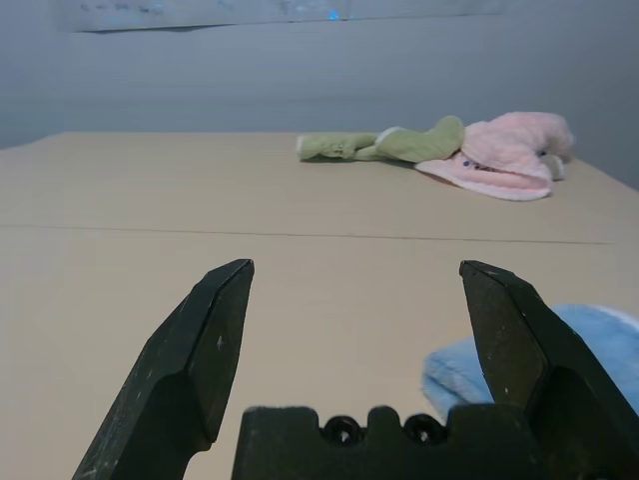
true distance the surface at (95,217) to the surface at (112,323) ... 23.8 cm.
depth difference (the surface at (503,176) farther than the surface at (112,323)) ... 26.2 cm.
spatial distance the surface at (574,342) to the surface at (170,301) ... 29.1 cm.
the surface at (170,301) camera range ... 31.4 cm.
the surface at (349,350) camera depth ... 26.4 cm.
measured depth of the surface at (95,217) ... 47.4 cm.
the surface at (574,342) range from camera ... 7.8 cm.
